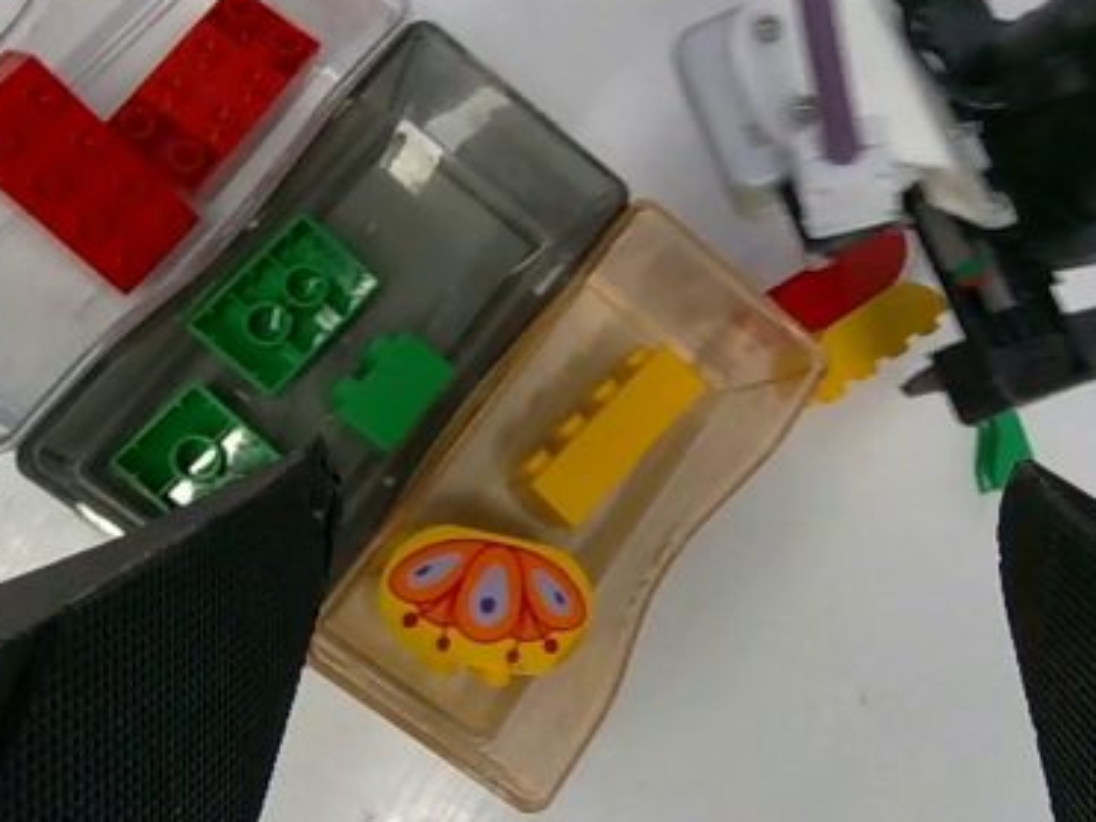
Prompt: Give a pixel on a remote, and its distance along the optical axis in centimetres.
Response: I can't answer that: there isn't a remote in the photo.

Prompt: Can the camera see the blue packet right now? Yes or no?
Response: no

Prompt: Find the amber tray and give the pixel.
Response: (652, 481)

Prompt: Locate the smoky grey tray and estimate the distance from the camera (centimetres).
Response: (481, 175), 39 centimetres

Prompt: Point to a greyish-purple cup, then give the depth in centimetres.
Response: No greyish-purple cup in view, so I can't say.

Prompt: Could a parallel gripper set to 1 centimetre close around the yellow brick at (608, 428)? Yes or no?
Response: no

